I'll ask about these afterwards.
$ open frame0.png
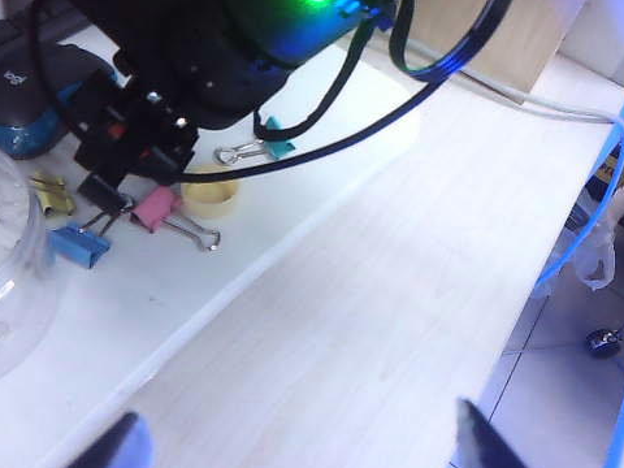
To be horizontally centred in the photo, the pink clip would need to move right.
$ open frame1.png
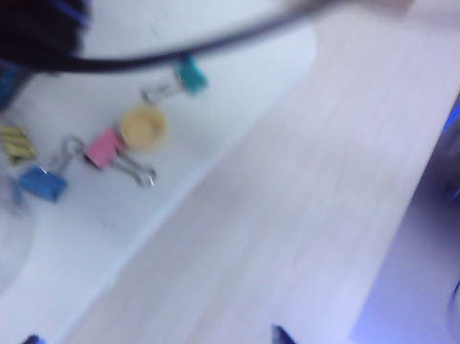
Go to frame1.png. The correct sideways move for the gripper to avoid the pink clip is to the right.
